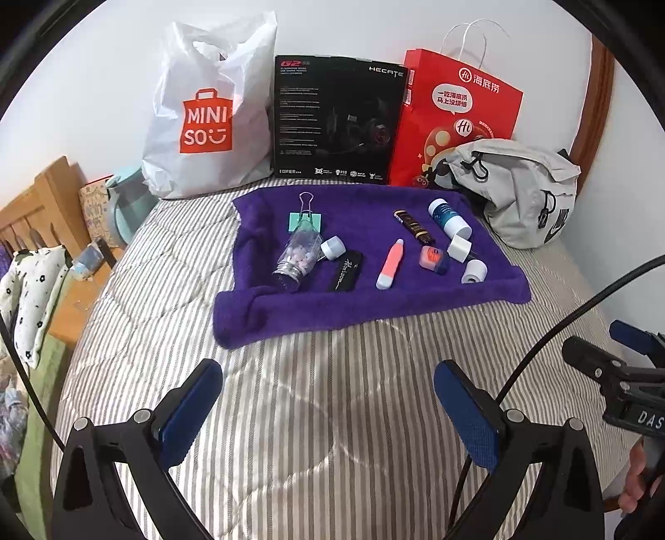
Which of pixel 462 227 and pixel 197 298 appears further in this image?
pixel 462 227

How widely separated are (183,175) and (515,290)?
20.28 inches

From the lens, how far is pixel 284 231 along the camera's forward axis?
32.8cm

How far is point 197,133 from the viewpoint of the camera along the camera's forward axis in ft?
0.944

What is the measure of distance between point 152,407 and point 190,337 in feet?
0.275

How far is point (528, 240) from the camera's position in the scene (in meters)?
0.336

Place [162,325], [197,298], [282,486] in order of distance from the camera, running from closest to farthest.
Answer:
[282,486]
[162,325]
[197,298]

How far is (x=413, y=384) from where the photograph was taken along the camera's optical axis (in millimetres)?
212

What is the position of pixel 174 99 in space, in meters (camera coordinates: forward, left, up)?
(0.255, 0.236, 0.290)

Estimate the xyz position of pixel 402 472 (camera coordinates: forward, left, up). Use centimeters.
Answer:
(15.9, -6.0, -14.8)

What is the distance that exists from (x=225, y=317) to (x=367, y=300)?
0.126 m

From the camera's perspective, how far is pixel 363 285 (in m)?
0.279

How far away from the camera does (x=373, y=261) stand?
0.304 m

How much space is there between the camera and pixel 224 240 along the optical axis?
32.1 centimetres

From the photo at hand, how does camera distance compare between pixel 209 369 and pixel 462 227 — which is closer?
pixel 209 369

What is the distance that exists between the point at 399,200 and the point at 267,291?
0.877 ft

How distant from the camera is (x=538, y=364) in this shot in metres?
0.221
